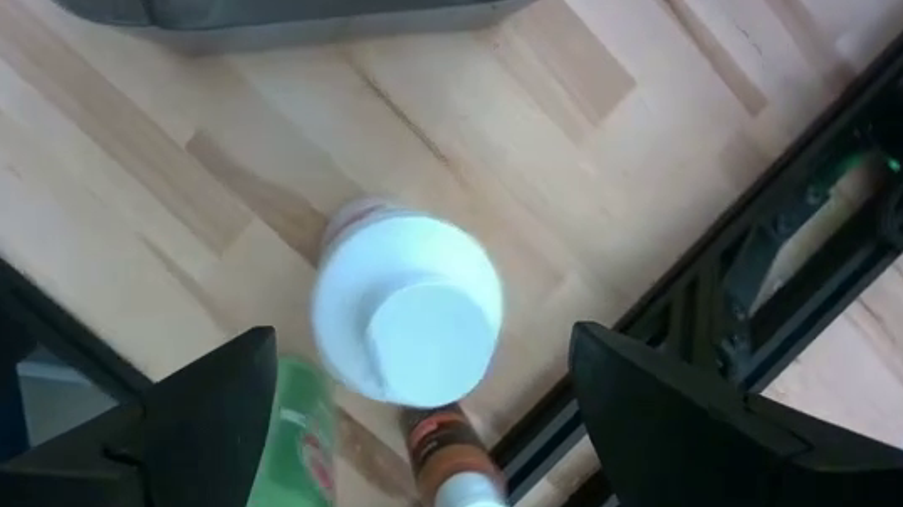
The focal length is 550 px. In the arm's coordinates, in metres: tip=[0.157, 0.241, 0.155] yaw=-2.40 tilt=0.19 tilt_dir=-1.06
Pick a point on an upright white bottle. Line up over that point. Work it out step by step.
Upright white bottle: pixel (407, 309)
Going straight down, the gripper lands at: (435, 353)
Gap right in the image ~ -0.005 m
Gap up in the image ~ 0.009 m
Image right, in the arm's axes = (cos(yaw), sin(yaw)) = (cos(-2.40), sin(-2.40)) = (-0.737, -0.675)
Image up, in the arm's axes = (-sin(yaw), cos(yaw)) = (0.675, -0.737)
Move = gap right * image right + gap up * image up = -0.005 * (-0.737, -0.675) + 0.009 * (0.675, -0.737) = (0.010, -0.003) m
New position = tip + move = (0.157, 0.241) + (0.010, -0.003) = (0.167, 0.238) m
Length of the move = sqrt(0.010**2 + (-0.003)**2) = 0.010 m
Lined up before the move (within 0.02 m)? 0.010 < 0.02, so yes
